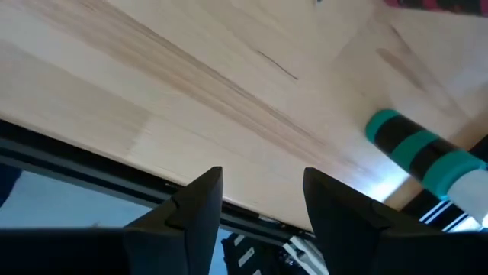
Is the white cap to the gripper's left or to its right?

right

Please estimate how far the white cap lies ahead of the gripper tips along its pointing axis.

26 mm

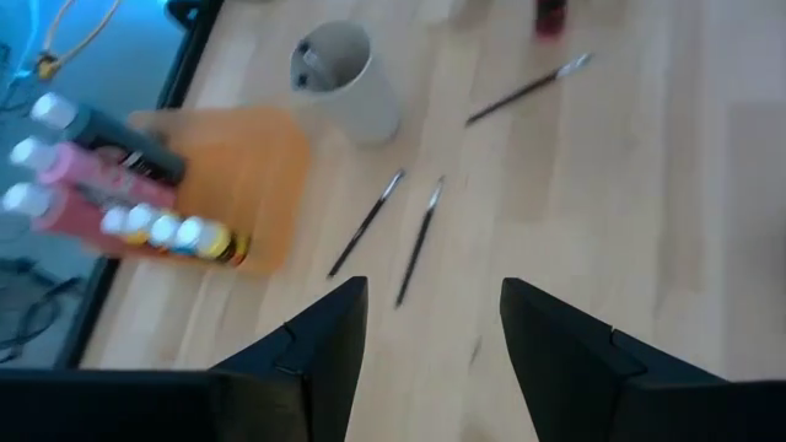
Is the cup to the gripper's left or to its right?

left

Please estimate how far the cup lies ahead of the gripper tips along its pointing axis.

336 mm

